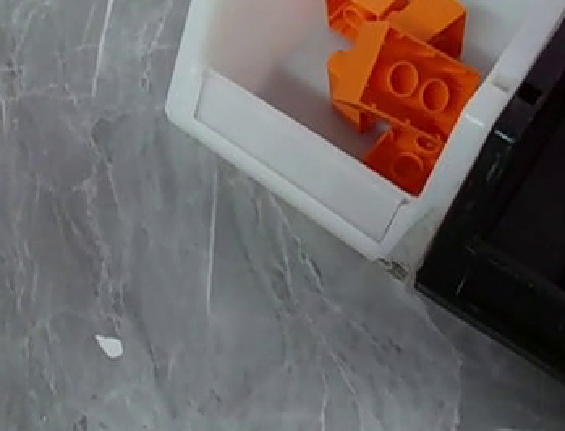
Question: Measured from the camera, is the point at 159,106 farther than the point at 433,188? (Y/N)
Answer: Y

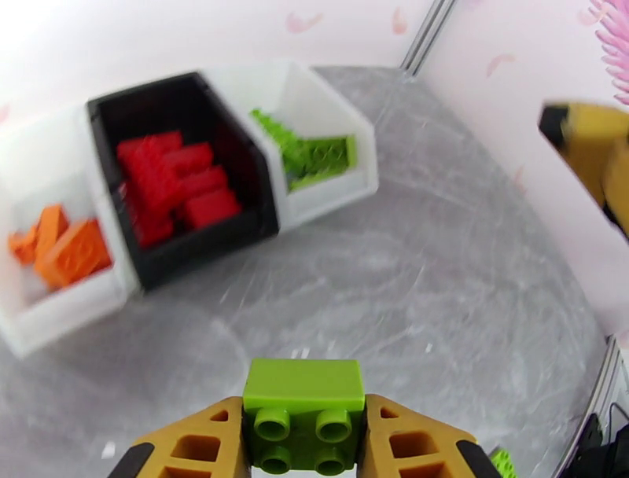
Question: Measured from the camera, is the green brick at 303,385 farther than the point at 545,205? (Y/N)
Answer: N

